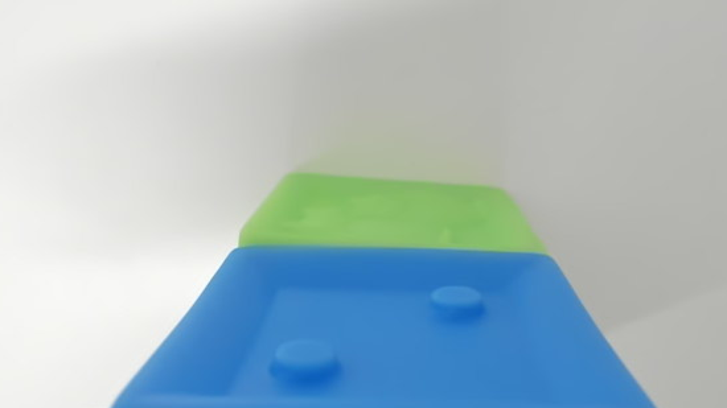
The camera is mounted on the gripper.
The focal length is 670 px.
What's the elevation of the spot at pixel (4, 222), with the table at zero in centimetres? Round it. about 0 centimeters
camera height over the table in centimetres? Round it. about 16 centimeters
